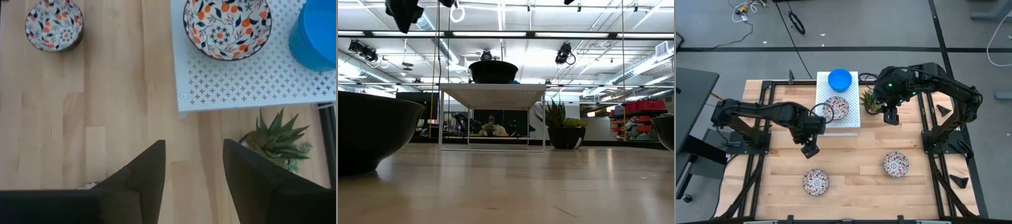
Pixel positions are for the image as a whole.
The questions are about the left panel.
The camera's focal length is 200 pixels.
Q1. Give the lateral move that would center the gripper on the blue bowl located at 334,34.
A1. right 23.9 centimeters

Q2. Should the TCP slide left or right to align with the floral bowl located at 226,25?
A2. right

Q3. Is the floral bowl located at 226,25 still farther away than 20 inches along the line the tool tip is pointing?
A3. no

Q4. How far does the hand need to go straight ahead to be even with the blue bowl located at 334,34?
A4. 24.5 centimeters

